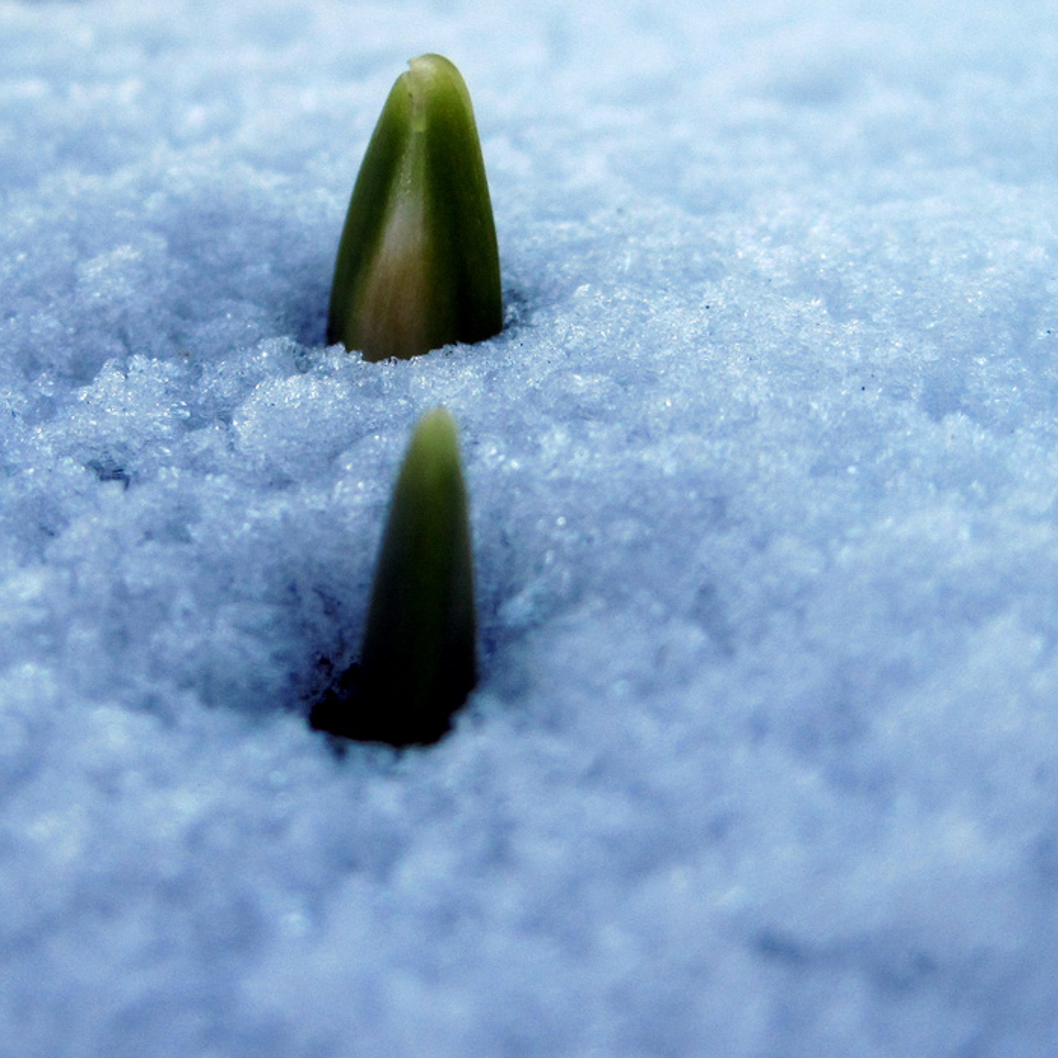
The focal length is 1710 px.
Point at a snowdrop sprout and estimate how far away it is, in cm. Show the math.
Pixel: (415, 604)
Endpoints: (395, 740), (442, 407)
Size in the image = √((442 - 395)² + (740 - 407)²) = 336 px
True size ≈ 2.5 cm
Distance = focal length × true size / size in the image = 1710 × 2.5 / 336 = 12.7 cm
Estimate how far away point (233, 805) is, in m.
0.126
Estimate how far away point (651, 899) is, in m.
0.120
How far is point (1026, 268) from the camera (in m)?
0.168
